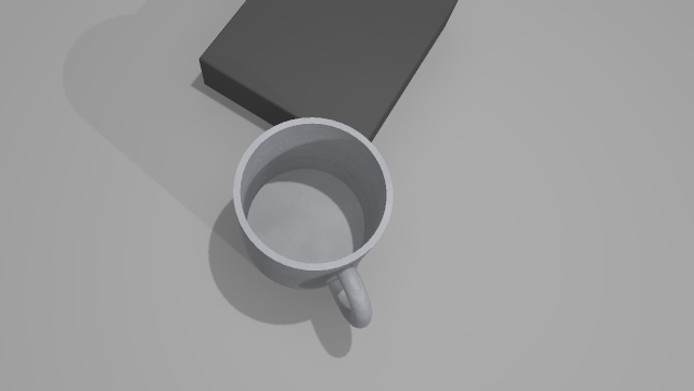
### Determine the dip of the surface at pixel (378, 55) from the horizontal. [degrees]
0

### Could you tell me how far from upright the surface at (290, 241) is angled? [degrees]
90

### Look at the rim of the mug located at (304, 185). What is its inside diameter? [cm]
6.9

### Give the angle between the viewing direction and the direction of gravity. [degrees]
19

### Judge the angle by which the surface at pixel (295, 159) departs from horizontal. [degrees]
89

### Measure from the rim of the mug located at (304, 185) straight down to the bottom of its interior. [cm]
6.4

